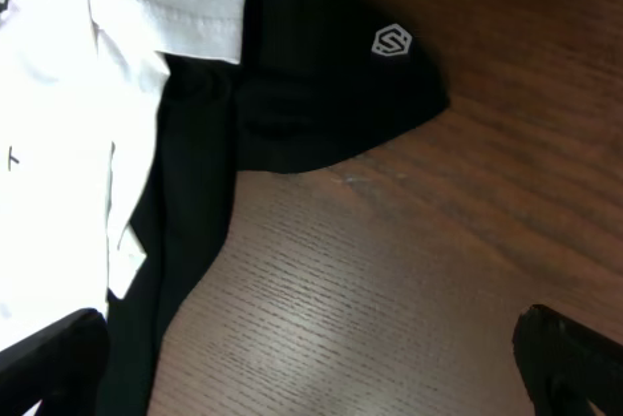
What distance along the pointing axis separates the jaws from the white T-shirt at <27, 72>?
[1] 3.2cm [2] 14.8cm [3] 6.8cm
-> [2]
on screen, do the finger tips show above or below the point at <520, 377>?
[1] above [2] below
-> [1]
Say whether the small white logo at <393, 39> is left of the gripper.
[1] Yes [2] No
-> [2]
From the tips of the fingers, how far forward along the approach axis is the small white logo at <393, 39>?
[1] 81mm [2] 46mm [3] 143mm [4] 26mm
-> [3]
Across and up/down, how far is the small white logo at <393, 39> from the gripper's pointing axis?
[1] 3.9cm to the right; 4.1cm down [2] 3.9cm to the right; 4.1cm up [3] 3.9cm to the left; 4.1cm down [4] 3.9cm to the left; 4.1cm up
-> [2]
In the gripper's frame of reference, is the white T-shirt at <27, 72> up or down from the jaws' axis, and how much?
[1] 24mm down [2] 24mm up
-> [2]
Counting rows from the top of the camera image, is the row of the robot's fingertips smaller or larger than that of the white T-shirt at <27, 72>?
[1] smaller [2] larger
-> [2]
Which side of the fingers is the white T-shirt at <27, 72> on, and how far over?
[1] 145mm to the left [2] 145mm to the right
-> [1]
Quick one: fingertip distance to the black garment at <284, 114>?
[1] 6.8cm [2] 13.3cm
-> [2]
